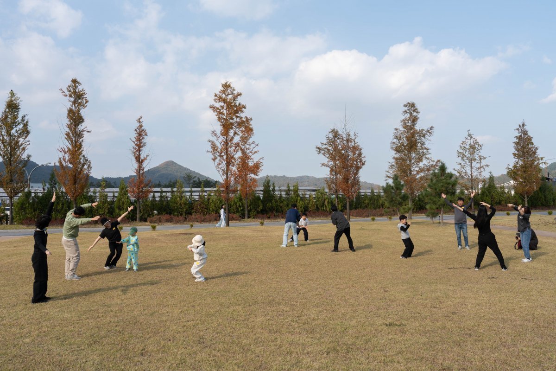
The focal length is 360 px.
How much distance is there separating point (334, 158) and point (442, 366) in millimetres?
32269

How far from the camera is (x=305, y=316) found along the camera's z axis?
6.02m

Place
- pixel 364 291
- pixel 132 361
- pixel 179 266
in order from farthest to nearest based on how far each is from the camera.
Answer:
pixel 179 266 → pixel 364 291 → pixel 132 361

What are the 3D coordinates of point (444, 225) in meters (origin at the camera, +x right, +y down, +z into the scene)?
(12.42, 2.96, 26.78)

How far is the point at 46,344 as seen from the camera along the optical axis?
4926mm

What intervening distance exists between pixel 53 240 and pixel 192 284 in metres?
12.7

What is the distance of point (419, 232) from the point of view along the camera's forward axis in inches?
837

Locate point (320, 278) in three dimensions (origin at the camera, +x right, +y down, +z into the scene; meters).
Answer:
(1.08, 2.34, 9.05)

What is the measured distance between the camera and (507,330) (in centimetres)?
539

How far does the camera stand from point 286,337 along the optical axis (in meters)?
5.11

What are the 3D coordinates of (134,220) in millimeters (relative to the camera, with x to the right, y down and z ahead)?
(-14009, 3417, 35000)

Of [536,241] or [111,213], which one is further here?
[111,213]

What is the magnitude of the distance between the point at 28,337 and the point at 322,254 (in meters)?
9.41

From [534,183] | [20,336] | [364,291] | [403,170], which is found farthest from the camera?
[534,183]

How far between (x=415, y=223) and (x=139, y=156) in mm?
25333

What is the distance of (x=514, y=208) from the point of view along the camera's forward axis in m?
11.1

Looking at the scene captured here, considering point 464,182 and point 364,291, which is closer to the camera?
point 364,291

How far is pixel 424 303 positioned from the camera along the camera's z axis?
22.3 feet

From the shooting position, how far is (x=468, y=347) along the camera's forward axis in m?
4.80

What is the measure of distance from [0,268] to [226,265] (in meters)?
6.46

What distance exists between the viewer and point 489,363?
431 cm

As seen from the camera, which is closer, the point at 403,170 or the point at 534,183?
the point at 403,170

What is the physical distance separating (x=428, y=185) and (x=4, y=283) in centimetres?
2475
